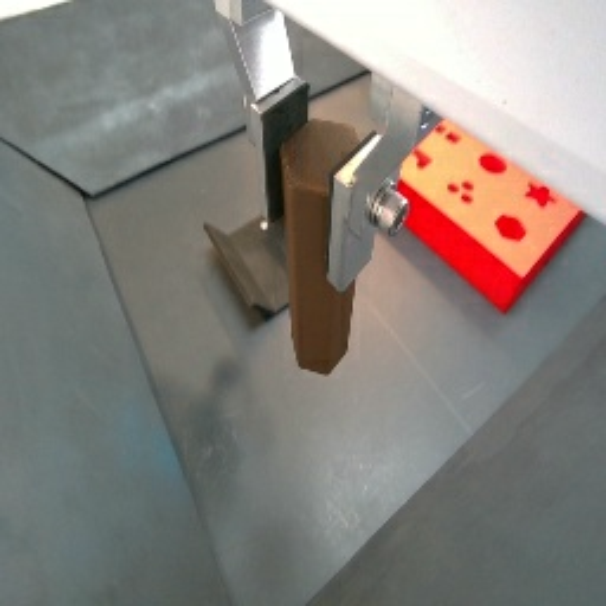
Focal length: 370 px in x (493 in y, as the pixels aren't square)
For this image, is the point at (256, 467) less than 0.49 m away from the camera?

yes

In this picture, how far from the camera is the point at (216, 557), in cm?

about 31.6 cm

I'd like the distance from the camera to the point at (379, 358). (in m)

about 0.407 m

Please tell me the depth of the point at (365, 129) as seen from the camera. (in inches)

about 24.6 in

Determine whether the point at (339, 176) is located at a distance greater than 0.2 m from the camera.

no

